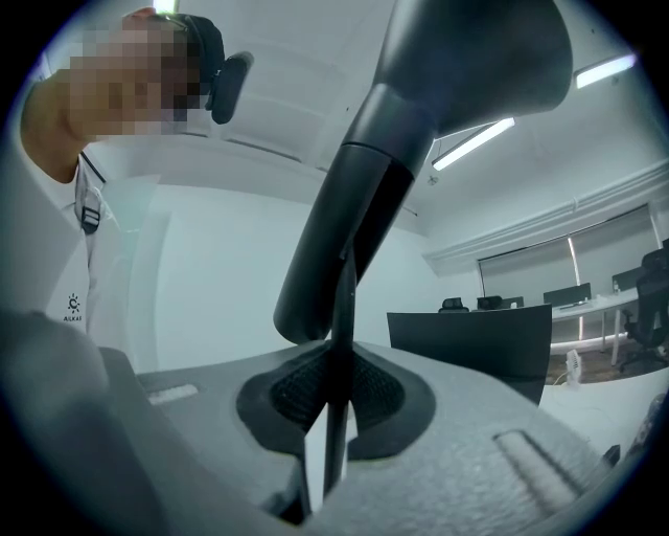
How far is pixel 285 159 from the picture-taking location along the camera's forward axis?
7.241ft

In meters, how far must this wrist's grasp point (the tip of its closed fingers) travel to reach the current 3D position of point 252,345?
1.664

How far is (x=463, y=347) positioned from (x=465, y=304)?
3.038 meters

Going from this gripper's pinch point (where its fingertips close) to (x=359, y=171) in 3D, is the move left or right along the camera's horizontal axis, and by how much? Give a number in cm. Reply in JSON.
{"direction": "right", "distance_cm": 2.2}

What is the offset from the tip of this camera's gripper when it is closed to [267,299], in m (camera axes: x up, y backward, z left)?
(-0.315, -1.439, 0.714)

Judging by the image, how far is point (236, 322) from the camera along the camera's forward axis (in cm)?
134.3

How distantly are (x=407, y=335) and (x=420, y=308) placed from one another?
2.295 m

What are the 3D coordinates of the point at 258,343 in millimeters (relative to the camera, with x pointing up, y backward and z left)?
(-786, -1378, 769)

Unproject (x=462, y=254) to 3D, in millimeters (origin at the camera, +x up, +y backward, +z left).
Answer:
(198, -2712, -2570)

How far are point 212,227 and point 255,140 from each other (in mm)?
1718

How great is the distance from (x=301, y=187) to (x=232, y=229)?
1215 mm

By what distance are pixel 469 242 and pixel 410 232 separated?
3.782 ft

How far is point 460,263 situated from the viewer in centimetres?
277.9

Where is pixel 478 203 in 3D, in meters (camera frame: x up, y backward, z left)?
(1.158, -2.283, -2.691)

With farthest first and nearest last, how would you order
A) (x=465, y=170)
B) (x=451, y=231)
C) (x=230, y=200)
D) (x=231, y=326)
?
(x=451, y=231) > (x=465, y=170) > (x=230, y=200) > (x=231, y=326)

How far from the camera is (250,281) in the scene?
4.980 ft

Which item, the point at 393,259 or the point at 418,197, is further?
the point at 418,197

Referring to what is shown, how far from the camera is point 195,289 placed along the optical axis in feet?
4.045

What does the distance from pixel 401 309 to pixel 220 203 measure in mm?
2899

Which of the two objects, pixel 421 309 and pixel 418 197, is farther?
pixel 418 197

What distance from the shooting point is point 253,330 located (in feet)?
4.581

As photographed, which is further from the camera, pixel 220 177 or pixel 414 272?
pixel 414 272

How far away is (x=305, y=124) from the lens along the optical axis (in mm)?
1842

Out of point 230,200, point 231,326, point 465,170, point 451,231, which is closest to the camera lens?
point 231,326

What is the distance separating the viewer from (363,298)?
2036 mm

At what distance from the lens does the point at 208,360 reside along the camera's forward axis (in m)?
1.110

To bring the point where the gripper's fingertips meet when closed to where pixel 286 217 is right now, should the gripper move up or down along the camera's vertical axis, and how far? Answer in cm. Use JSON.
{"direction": "up", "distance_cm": 66.6}
